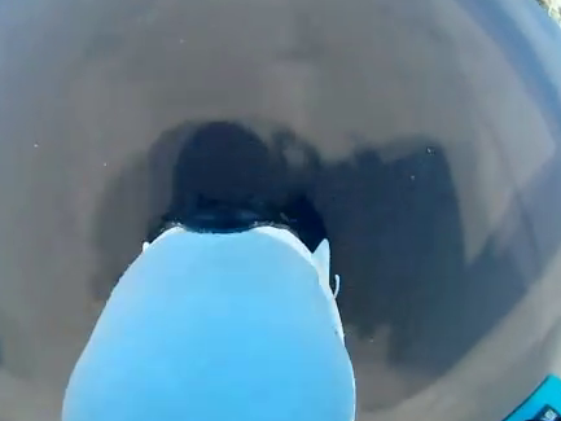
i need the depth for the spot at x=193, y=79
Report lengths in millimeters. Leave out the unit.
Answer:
127
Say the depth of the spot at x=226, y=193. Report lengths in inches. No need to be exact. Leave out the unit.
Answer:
5
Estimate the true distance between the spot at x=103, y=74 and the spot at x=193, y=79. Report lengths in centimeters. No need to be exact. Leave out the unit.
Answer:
6
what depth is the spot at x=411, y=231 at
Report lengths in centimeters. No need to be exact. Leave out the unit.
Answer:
15
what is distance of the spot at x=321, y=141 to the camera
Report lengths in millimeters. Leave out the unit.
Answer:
138
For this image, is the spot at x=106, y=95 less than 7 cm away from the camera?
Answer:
No.
